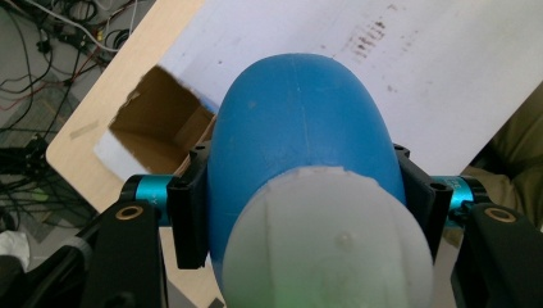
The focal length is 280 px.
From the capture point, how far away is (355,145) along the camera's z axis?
0.083 metres

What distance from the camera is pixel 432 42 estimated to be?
428 millimetres

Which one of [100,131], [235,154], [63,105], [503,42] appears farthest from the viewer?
[63,105]

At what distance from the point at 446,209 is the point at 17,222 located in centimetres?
186.9

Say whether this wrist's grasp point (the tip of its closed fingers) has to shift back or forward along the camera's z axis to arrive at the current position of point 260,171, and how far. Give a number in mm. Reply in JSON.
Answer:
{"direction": "back", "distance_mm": 35}

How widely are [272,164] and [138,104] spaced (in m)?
0.321

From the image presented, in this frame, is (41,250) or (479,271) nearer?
(479,271)

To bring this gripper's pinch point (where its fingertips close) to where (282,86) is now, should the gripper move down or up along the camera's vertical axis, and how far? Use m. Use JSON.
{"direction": "up", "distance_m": 0.029}

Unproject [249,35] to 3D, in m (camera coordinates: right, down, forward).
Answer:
(-0.038, -0.200, 0.468)

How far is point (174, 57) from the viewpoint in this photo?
486 millimetres

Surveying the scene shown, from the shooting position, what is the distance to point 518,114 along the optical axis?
0.539m

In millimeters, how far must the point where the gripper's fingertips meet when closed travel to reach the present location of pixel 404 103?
384

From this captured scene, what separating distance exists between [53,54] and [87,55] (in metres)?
0.188

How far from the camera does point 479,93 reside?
418 millimetres

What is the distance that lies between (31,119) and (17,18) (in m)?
0.501

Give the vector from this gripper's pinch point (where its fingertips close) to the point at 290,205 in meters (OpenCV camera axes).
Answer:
(-0.006, 0.004, -0.054)

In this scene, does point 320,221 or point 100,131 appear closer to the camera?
point 320,221

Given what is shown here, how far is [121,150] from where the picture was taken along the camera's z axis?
1.650ft

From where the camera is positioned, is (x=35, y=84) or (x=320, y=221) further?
(x=35, y=84)

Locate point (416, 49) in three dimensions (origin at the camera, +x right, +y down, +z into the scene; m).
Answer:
(0.227, -0.163, 0.431)

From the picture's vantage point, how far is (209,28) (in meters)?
0.478

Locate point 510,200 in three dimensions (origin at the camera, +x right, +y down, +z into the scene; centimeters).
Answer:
(44.3, 8.7, 51.2)

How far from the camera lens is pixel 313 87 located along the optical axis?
0.091m

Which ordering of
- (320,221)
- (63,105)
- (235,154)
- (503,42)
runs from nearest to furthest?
(320,221), (235,154), (503,42), (63,105)

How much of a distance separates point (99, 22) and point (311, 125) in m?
1.581

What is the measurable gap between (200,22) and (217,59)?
7.4 centimetres

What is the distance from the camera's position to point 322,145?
8.0cm
